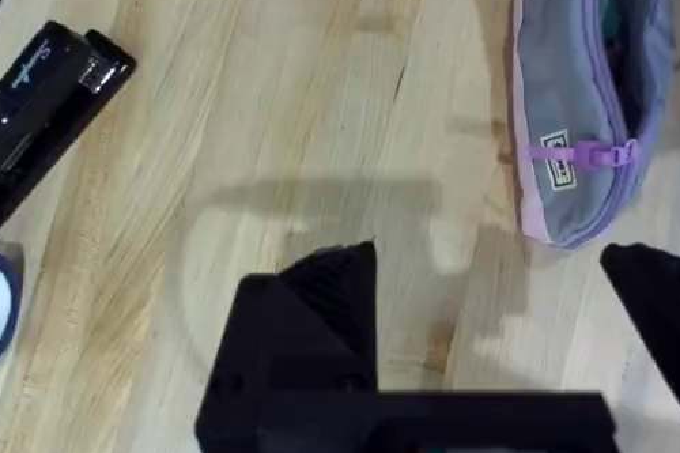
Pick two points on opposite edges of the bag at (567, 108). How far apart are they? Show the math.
Physical span ~ 10.0 cm
Endpoints: (513, 108), (664, 108)
Span in the image = 664 - 513 = 151 px
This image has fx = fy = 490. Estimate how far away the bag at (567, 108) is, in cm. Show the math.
Depth = focal length * physical span / span in the image = 490 * 10.0 / 151 = 32.5 cm
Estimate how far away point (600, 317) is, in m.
0.391
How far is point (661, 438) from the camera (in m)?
0.388
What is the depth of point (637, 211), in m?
0.397
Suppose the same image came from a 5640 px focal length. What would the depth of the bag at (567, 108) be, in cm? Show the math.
Depth = focal length * physical span / span in the image = 5640 * 10.0 / 151 = 373.5 cm
